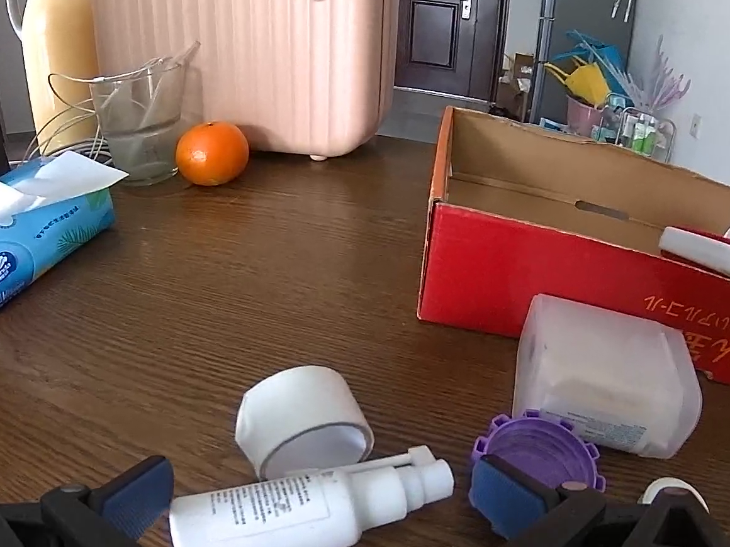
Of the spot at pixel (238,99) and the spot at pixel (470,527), the spot at pixel (238,99) is higher.
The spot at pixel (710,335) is 4 centimetres above the work surface.
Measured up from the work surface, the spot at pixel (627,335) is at 4 centimetres.
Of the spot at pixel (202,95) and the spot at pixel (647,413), the spot at pixel (647,413) is lower.
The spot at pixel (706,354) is 2 centimetres above the work surface.
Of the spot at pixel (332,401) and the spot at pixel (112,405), the spot at pixel (112,405) is lower.
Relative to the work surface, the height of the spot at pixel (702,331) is 4 centimetres.
